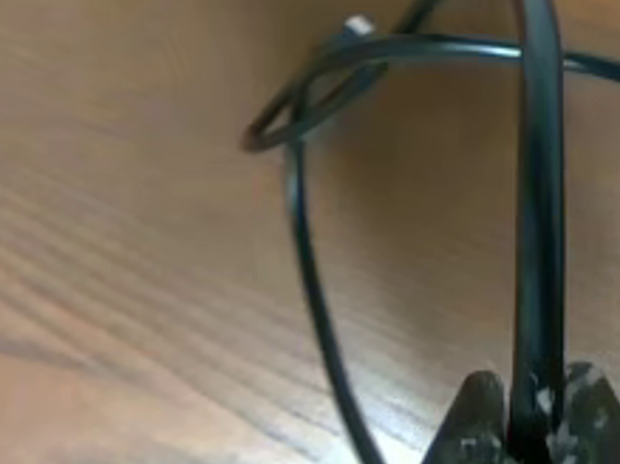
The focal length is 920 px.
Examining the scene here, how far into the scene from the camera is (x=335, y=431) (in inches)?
13.17

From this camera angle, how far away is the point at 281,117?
0.35 m

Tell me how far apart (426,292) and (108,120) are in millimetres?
147

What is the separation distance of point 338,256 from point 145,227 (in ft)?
0.26

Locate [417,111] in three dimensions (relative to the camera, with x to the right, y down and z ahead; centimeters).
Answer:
(3.9, -4.3, 33.2)

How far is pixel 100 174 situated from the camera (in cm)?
38.3

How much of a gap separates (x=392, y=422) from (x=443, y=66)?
4.99 inches

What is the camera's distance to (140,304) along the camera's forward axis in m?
0.37

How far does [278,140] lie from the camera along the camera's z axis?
0.35 m

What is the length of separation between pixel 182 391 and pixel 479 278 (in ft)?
0.39

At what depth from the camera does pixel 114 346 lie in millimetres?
374

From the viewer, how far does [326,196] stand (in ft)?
1.13

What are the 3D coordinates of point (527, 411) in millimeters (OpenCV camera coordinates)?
(22, 18, 90)

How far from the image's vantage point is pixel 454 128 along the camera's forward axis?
0.33 metres

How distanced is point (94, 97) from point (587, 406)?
32.8 centimetres

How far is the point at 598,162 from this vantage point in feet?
1.00

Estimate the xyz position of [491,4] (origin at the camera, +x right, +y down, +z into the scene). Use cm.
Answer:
(6.5, -8.2, 32.3)
